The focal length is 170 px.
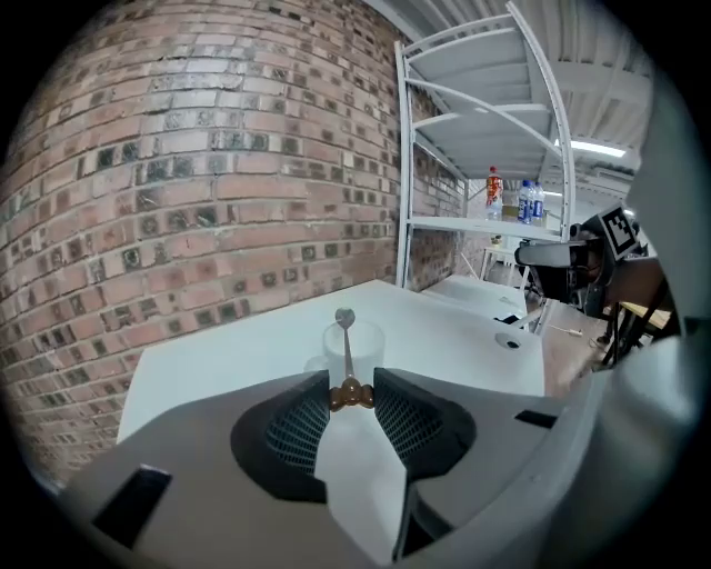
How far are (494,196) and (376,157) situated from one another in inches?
18.66

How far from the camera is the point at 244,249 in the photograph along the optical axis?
1.207ft

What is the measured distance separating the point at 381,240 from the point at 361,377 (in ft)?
1.943

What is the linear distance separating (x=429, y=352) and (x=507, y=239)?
4025 millimetres

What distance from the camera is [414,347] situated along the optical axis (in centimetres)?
31.8

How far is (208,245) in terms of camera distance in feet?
1.008

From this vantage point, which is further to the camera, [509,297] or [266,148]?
[509,297]

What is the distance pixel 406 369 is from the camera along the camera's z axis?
0.263 meters

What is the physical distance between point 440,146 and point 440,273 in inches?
34.67

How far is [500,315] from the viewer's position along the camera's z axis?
69.8cm

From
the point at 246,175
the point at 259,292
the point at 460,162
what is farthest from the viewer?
the point at 460,162

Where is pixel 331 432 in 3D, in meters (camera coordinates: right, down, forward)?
(-0.030, 0.186, 0.166)

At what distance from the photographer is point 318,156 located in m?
0.419

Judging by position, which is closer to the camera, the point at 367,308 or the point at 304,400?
the point at 304,400

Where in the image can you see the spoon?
[347, 348]

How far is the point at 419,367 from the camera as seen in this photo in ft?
0.874

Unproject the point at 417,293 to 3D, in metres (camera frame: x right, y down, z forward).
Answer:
(0.214, 0.040, 0.570)

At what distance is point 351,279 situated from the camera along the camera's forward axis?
0.630 m
